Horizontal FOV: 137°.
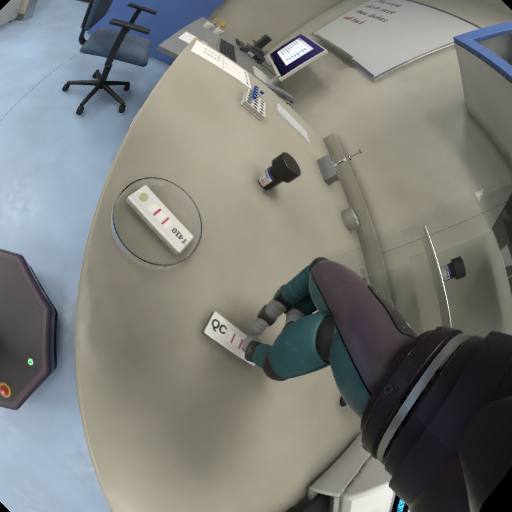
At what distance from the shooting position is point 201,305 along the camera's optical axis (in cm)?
19.2

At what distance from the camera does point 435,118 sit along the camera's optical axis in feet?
1.595

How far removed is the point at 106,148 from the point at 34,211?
1.877 ft

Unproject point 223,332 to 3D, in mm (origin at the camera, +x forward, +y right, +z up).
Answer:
(189, -30, -71)

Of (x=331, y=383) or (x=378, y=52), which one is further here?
(x=378, y=52)

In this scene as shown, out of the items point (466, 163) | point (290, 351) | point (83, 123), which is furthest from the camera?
point (83, 123)

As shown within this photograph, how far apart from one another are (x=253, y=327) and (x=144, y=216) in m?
0.136

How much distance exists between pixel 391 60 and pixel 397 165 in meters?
0.697

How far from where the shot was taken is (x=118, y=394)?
0.111 metres

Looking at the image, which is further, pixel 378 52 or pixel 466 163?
pixel 378 52

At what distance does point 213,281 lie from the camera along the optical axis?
0.211 m

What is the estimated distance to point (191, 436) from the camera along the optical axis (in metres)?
0.133

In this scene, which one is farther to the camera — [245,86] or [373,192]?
[373,192]

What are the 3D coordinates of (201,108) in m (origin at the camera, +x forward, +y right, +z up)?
(0.290, -0.091, 0.246)

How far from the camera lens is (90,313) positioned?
12.0 cm

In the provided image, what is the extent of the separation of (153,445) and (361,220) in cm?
76.7

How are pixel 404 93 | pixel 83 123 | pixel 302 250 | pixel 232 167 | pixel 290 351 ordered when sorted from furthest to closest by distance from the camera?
pixel 83 123 → pixel 404 93 → pixel 302 250 → pixel 232 167 → pixel 290 351

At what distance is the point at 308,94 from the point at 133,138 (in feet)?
4.183

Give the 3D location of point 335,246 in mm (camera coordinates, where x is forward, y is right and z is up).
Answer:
(476, 185, 22)

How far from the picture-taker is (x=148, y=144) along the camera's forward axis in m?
0.199

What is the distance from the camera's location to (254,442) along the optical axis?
0.169 meters

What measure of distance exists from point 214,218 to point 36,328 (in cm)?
68.2

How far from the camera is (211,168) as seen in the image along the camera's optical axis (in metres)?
0.261
